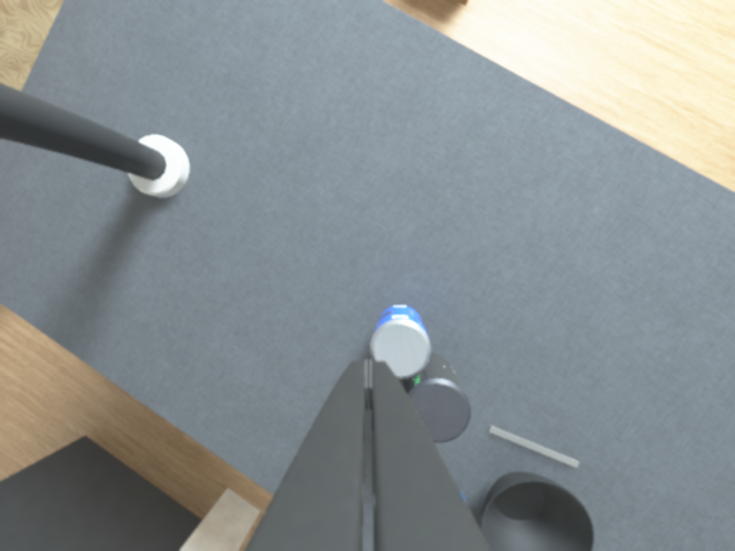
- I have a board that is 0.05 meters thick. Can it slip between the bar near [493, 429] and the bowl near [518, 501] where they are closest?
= no
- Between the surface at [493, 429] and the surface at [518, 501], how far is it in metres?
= 0.11
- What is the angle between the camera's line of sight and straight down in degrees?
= 6
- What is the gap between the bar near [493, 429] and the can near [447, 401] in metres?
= 0.08
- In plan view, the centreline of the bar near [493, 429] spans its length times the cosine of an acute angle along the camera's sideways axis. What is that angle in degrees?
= 20
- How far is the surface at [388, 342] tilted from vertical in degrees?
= 90
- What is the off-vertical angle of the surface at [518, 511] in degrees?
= 90
